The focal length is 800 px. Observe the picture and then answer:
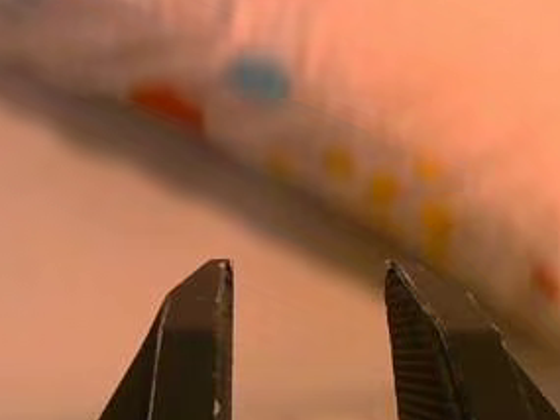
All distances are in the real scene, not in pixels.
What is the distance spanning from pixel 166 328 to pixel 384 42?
0.272 m

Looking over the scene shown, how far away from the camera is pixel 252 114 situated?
350 mm

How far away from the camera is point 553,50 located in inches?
14.47

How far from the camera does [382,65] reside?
1.107ft

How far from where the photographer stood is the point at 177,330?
8.8cm

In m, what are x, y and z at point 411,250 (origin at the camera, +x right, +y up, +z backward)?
(0.062, -0.019, -0.382)

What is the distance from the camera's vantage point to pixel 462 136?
33.9 cm

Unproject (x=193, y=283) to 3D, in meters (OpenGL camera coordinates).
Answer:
(-0.011, -0.009, -0.102)

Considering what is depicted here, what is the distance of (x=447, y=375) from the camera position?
0.085m

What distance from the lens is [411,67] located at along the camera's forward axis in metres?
0.340

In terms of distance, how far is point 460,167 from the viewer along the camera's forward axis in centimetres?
34.1

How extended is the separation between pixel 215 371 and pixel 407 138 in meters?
0.267

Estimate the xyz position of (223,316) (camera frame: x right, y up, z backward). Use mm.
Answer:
(-7, -12, -93)

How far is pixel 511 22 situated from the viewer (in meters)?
0.365
